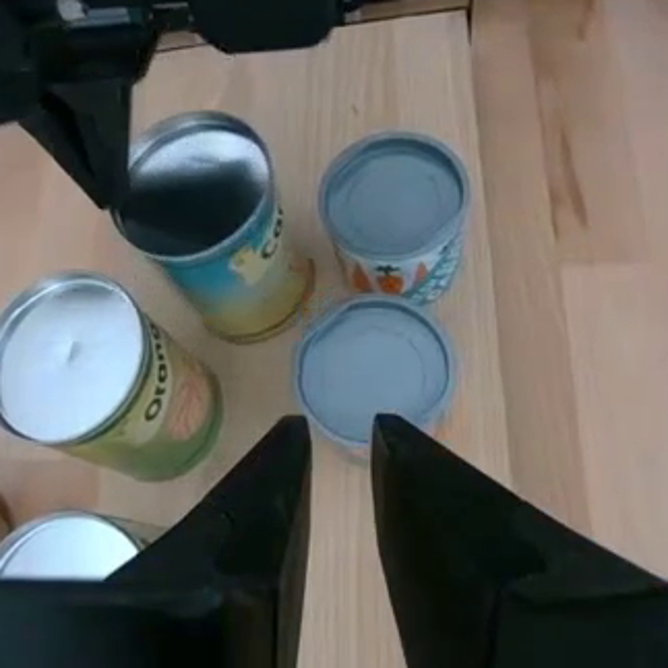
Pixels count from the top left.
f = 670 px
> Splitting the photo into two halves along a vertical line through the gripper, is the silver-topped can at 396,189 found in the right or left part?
right
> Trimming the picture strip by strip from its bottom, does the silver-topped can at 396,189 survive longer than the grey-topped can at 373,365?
yes
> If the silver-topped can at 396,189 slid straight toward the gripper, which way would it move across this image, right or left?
left
